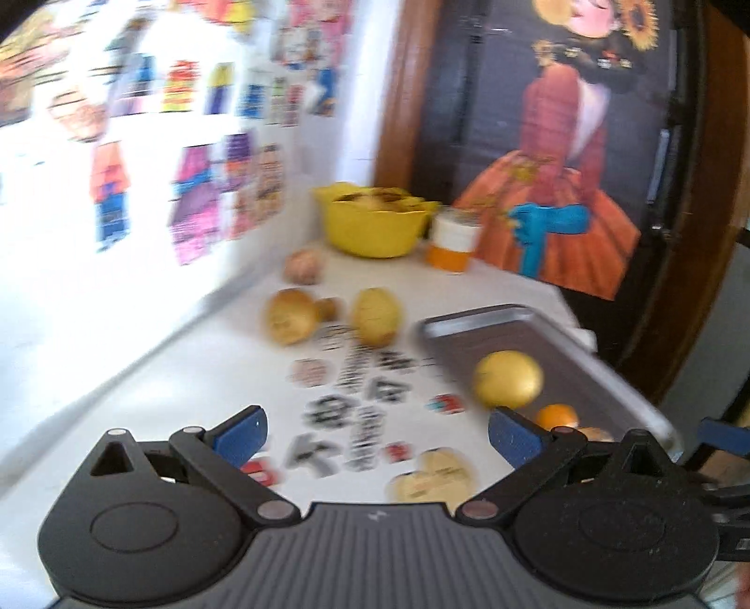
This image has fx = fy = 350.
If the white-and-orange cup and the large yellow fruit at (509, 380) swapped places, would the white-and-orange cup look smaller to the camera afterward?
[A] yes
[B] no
B
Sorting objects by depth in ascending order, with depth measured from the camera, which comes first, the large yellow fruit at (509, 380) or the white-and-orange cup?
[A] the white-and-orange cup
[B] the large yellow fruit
B
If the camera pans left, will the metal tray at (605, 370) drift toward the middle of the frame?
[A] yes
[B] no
B
